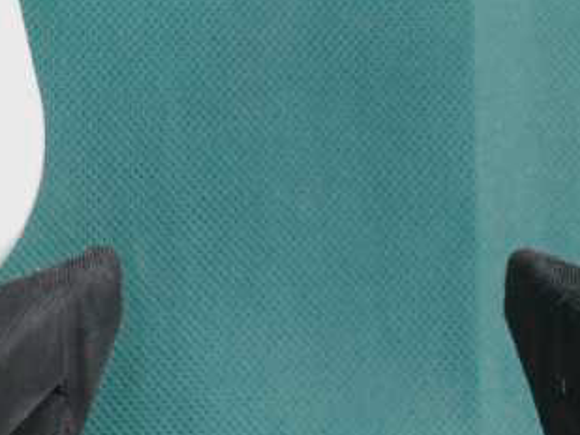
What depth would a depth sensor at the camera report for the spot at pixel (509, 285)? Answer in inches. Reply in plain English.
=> Close to 6.4 inches.
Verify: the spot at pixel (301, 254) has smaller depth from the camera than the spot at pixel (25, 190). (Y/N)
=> N
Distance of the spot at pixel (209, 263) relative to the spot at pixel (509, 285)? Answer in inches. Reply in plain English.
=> approx 2.9 inches
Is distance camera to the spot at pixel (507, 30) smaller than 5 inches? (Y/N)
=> N
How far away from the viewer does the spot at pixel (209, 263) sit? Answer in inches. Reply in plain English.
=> About 8.7 inches.
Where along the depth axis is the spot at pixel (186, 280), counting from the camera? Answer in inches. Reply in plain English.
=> It's 8.7 inches away.
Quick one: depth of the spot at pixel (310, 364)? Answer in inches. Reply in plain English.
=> Looks like 8.7 inches.
